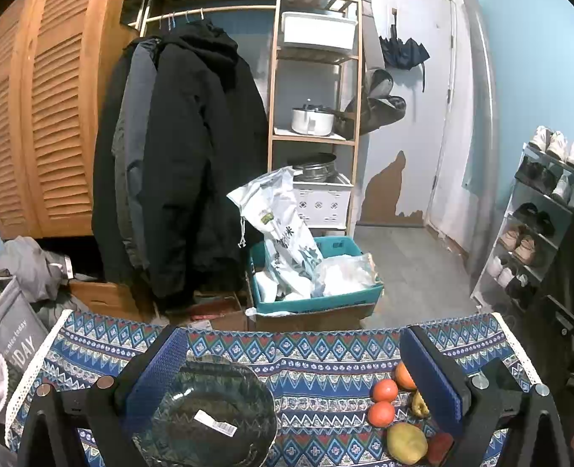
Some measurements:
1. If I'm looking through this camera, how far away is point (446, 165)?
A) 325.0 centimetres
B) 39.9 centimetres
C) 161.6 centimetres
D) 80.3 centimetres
C
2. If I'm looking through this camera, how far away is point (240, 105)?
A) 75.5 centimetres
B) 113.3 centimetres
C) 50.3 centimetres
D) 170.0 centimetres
A
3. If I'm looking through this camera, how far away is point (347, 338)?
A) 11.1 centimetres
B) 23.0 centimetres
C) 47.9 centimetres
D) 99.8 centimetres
C
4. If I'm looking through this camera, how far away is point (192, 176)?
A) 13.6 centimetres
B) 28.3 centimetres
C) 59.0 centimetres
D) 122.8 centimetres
C
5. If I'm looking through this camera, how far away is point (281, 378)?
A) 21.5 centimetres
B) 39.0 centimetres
B
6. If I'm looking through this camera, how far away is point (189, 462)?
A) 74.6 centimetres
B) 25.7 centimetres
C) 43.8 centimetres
B
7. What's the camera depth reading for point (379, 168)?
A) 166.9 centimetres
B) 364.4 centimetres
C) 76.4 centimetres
A
